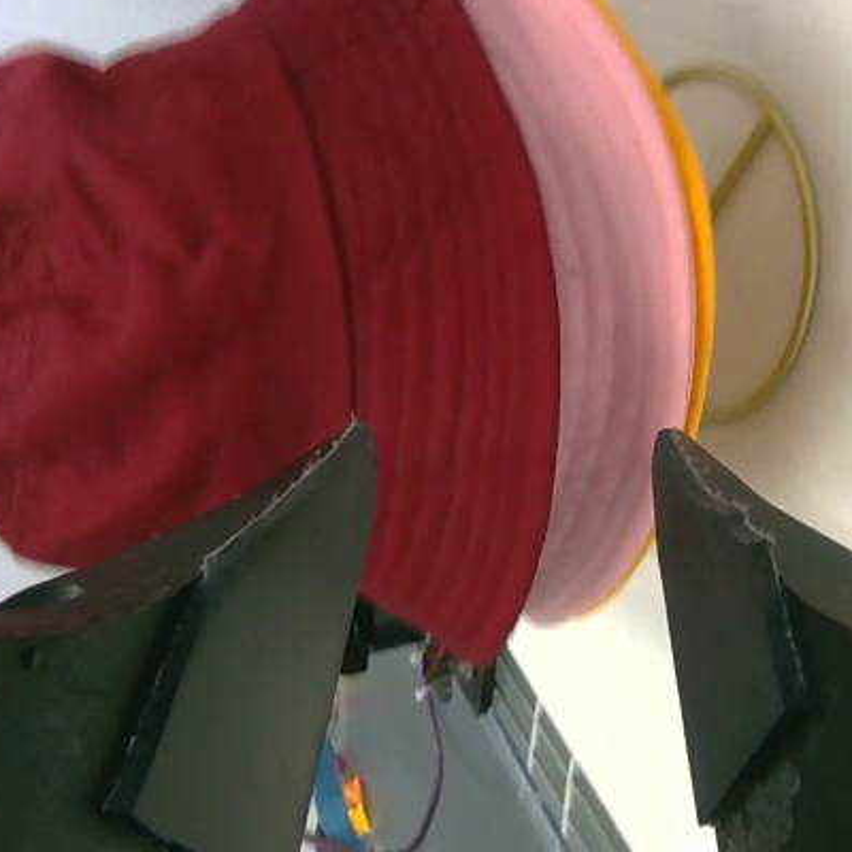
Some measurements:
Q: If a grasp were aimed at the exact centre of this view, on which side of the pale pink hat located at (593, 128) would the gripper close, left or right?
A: Left
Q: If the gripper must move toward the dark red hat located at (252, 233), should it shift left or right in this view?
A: Left
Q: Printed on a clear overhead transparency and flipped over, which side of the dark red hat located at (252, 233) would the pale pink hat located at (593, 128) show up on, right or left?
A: Left
